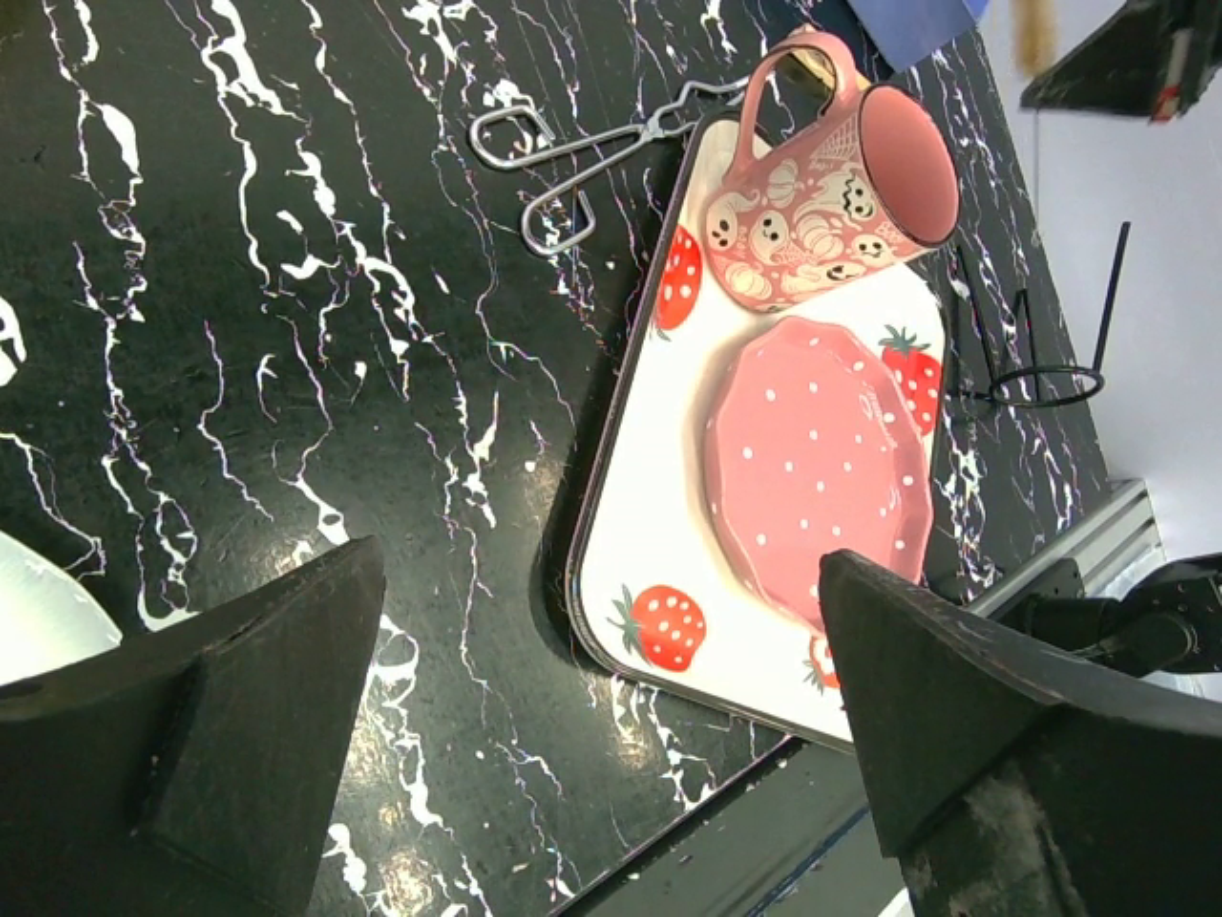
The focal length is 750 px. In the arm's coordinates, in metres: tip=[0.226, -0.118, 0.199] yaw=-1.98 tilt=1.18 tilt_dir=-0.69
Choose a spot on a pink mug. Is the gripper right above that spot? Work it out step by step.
Pink mug: pixel (854, 195)
Going straight down, the gripper lands at: (341, 594)
Error right in the picture ≈ 0.192 m
Error up in the picture ≈ 0.194 m
Picture right, in the arm's axes = (cos(yaw), sin(yaw)) = (cos(-1.98), sin(-1.98)) = (-0.398, -0.917)
Picture up, in the arm's axes = (-sin(yaw), cos(yaw)) = (0.917, -0.398)
Move = error right · picture right + error up · picture up = 0.192 · (-0.398, -0.917) + 0.194 · (0.917, -0.398) = (0.101, -0.253) m
New position = tip + move = (0.226, -0.118) + (0.101, -0.253) = (0.327, -0.371) m
Distance to move = √(0.101² + (-0.253)²) = 0.272 m
Lined up (within 0.02 m)? 0.272 ≥ 0.02, so no
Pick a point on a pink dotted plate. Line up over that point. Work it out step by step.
Pink dotted plate: pixel (816, 472)
Going straight down, the gripper lands at: (341, 594)
Error right in the picture ≈ 0.276 m
Error up in the picture ≈ 0.086 m
Picture right, in the arm's axes = (cos(yaw), sin(yaw)) = (cos(-1.98), sin(-1.98)) = (-0.398, -0.917)
Picture up, in the arm's axes = (-sin(yaw), cos(yaw)) = (0.917, -0.398)
Move = error right · picture right + error up · picture up = 0.276 · (-0.398, -0.917) + 0.086 · (0.917, -0.398) = (-0.031, -0.287) m
New position = tip + move = (0.226, -0.118) + (-0.031, -0.287) = (0.195, -0.405) m
Distance to move = √((-0.031)² + (-0.287)²) = 0.289 m
Lined up already (within 0.02 m)? 0.289 ≥ 0.02, so no
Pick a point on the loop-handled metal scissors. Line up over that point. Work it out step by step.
Loop-handled metal scissors: pixel (669, 123)
Going straight down, the gripper lands at: (341, 594)
Error right in the picture ≈ 0.165 m
Error up in the picture ≈ 0.291 m
Picture right, in the arm's axes = (cos(yaw), sin(yaw)) = (cos(-1.98), sin(-1.98)) = (-0.398, -0.917)
Picture up, in the arm's axes = (-sin(yaw), cos(yaw)) = (0.917, -0.398)
Move = error right · picture right + error up · picture up = 0.165 · (-0.398, -0.917) + 0.291 · (0.917, -0.398) = (0.201, -0.267) m
New position = tip + move = (0.226, -0.118) + (0.201, -0.267) = (0.427, -0.385) m
Distance to move = √(0.201² + (-0.267)²) = 0.334 m
Lined up already (within 0.02 m)? 0.334 ≥ 0.02, so no
